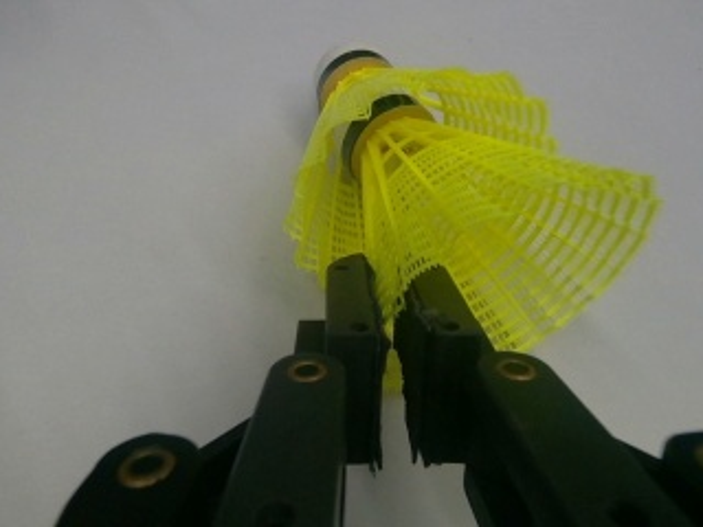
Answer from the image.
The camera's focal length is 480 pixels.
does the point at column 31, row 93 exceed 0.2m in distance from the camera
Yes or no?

no

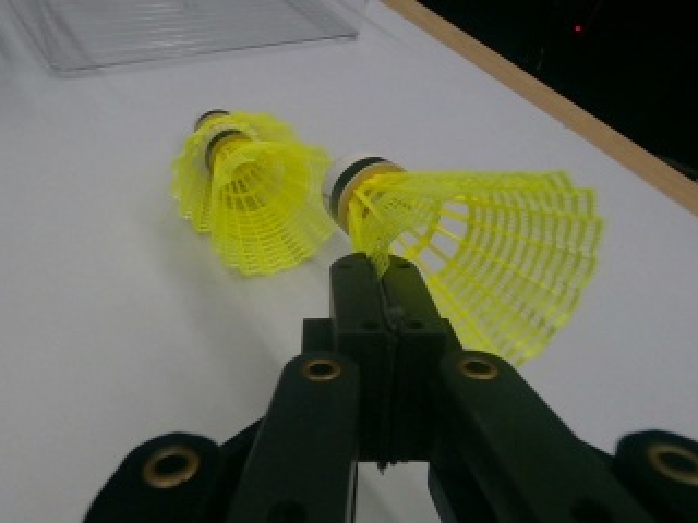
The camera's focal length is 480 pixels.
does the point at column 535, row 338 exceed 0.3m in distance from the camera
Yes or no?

no

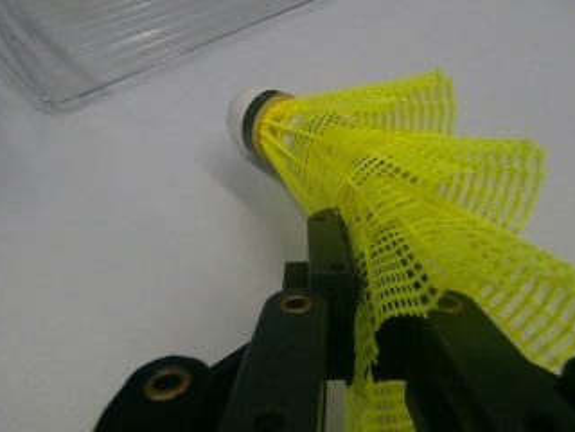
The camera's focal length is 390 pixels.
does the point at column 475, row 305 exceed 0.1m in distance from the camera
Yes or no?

no

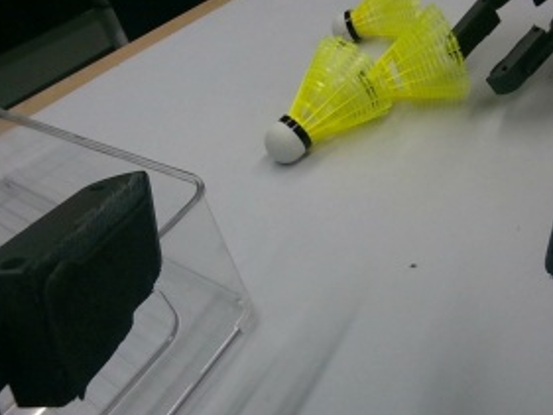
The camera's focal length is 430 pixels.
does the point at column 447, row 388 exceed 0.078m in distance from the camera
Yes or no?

yes

